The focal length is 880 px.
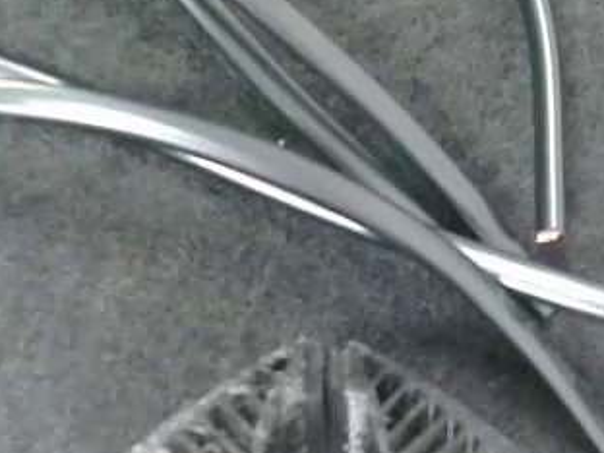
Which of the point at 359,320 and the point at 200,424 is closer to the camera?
the point at 200,424

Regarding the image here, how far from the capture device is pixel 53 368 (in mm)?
127

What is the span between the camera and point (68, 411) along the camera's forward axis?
4.99 inches

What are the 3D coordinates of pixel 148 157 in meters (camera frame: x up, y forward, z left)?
(0.010, 0.129, 0.022)

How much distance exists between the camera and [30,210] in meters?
0.128

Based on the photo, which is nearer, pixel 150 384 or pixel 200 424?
pixel 200 424

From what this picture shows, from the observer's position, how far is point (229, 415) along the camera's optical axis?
4.17 inches

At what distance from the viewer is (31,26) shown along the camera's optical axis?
0.426 ft

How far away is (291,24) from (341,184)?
2.2 centimetres

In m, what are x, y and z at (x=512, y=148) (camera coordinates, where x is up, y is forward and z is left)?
(0.012, 0.133, -0.032)

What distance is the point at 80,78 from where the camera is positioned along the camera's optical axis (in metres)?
0.130

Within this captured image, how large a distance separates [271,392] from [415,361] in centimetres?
2.8

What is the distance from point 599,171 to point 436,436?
54mm

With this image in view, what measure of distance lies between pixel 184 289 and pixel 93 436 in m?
0.024

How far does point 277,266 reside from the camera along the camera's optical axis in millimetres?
129

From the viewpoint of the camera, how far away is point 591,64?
13.4cm

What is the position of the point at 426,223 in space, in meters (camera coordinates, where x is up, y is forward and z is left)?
(0.000, 0.112, -0.016)

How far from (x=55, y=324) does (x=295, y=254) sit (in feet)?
0.115

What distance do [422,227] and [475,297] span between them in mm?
12

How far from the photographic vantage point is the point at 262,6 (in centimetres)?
11.2
